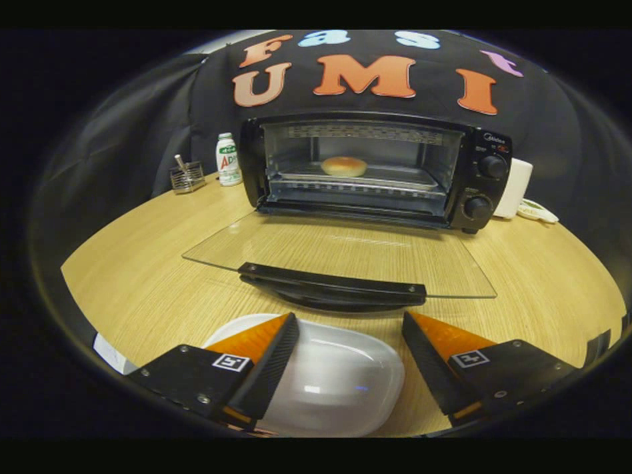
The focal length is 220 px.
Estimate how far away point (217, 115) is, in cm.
81.0
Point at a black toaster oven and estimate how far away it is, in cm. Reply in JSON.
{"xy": [430, 183], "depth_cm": 30.5}
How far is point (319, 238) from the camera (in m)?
0.307
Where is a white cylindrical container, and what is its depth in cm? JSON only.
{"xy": [225, 148], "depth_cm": 53.3}
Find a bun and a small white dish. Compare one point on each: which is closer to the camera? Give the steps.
Bun: at (341, 166), depth ≈ 33.0 cm
Small white dish: at (338, 391), depth ≈ 11.5 cm
Compare the depths: 11.5 < 33.0
Closer to the camera: small white dish
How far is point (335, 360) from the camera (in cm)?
13.8
